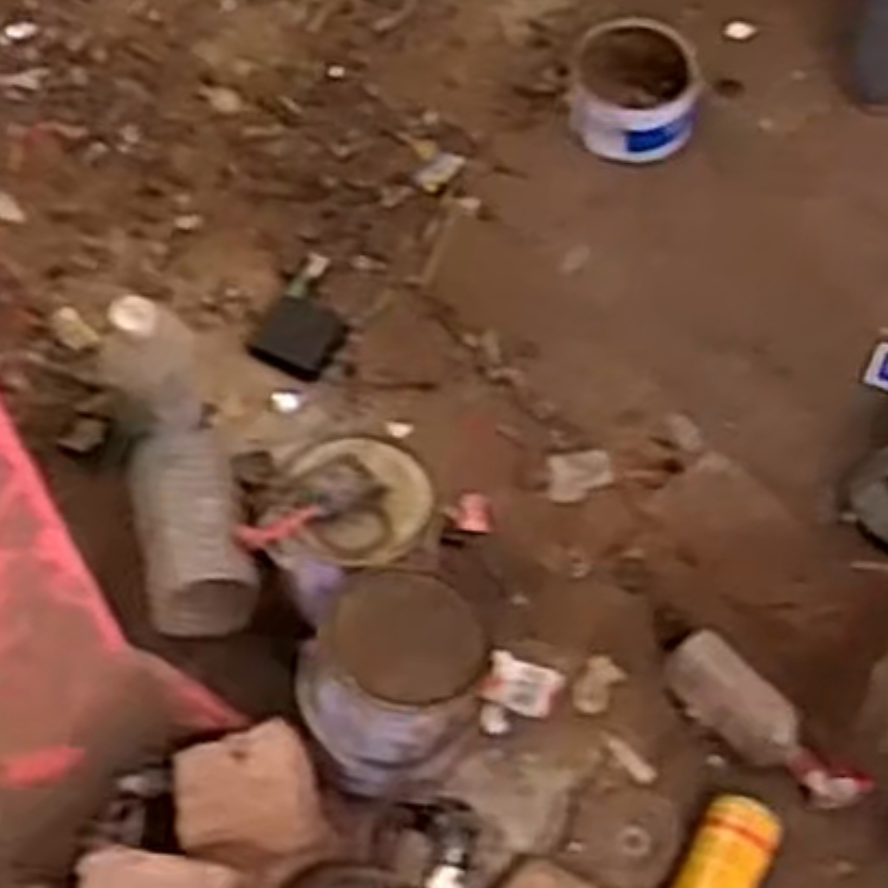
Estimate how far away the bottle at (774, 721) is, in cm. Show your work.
Endpoints: (670, 647), (843, 808)
True span ≈ 23.0 cm
Span in pixels = √((843 − 670)² + (808 − 647)²) = 236 px
Focal length ≈ 1620 px
Distance from the camera = focal length × true span / span in pixels = 1620 × 23.0 / 236 = 157.9 cm
